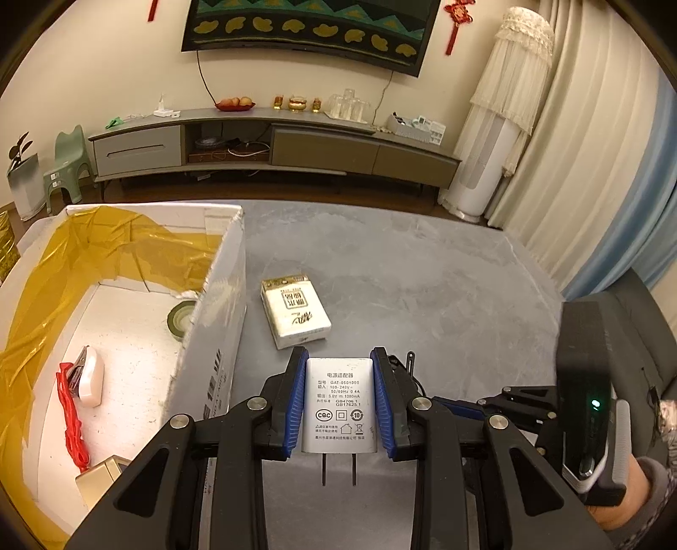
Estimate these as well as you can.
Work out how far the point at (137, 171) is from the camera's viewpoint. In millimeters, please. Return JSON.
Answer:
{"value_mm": 1032}
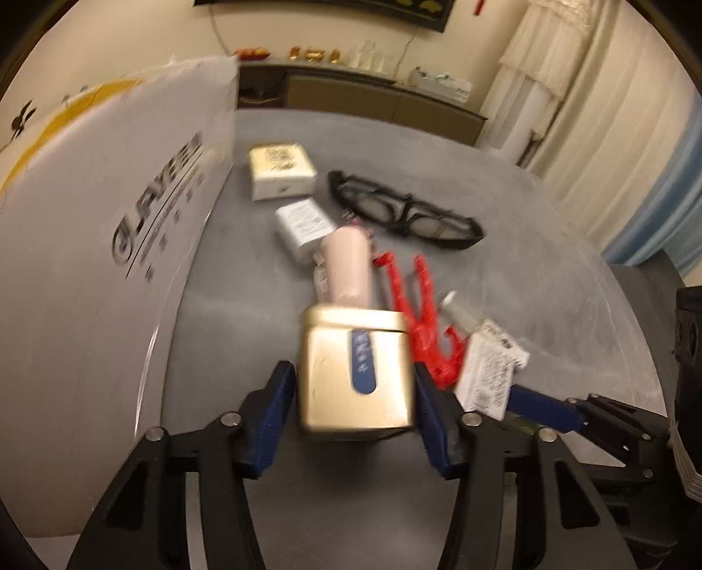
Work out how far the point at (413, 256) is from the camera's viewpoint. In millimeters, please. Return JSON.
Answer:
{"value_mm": 215}
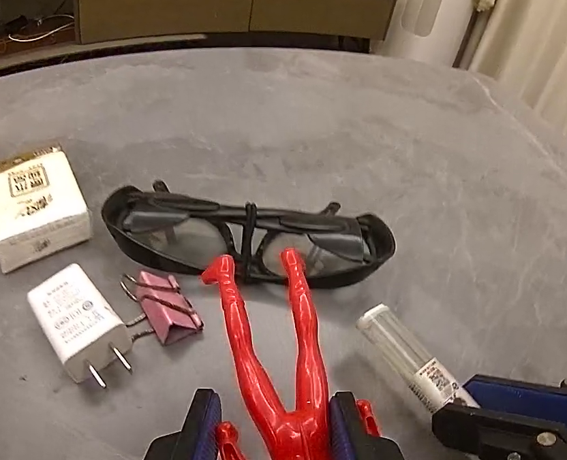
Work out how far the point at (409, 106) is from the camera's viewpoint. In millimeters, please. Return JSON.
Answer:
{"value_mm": 415}
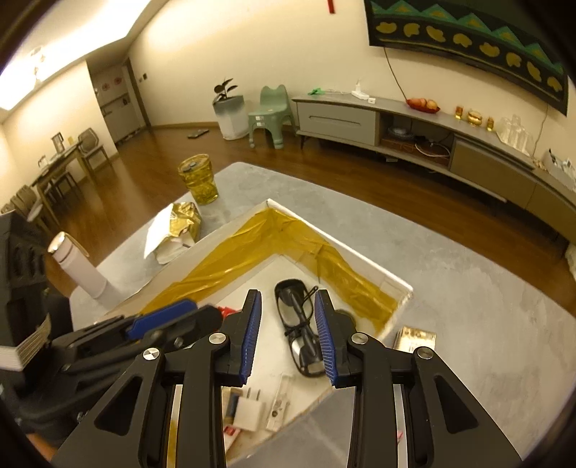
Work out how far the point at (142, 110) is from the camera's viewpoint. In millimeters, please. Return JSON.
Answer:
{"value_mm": 3690}
